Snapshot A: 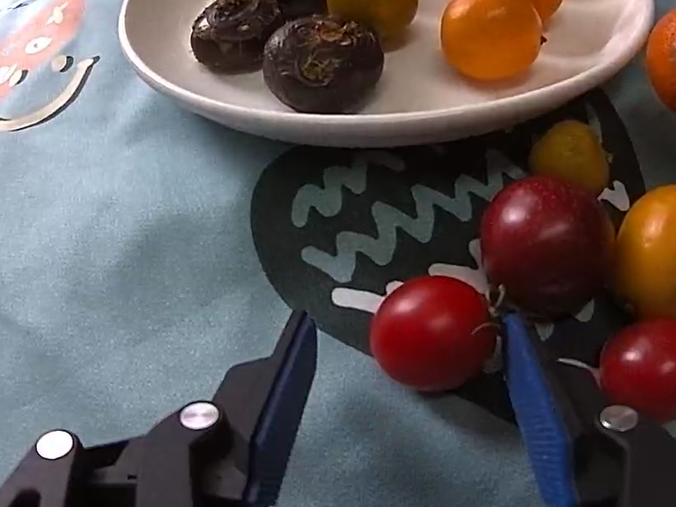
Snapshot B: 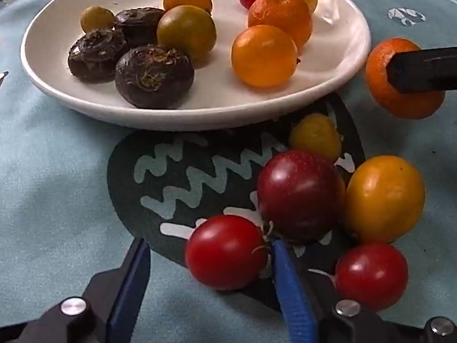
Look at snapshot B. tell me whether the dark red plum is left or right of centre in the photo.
right
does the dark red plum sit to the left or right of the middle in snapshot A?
right
